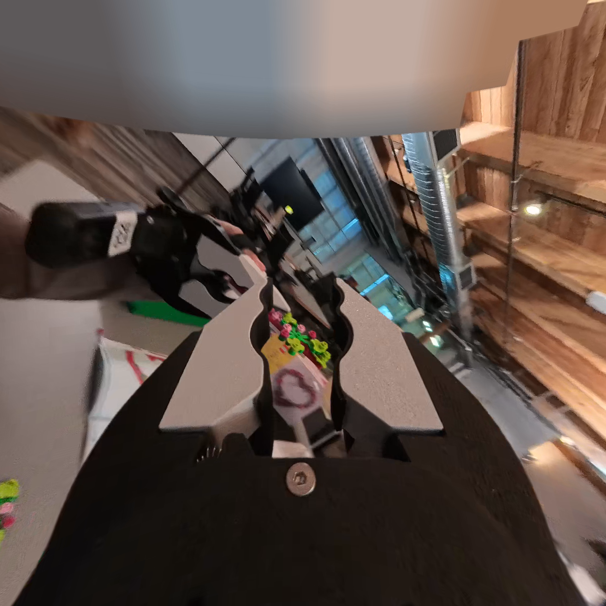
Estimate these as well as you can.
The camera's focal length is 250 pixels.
The picture puts the point at (x=226, y=454) at a depth of 0.057 m.
Seen from the camera, the point at (x=224, y=313) lies at a depth of 0.105 m.
Measured from the camera, the farther of the point at (x=276, y=547) and the point at (x=43, y=126) is the point at (x=43, y=126).
The point at (x=215, y=285) lies at roughly 0.246 m from the camera.
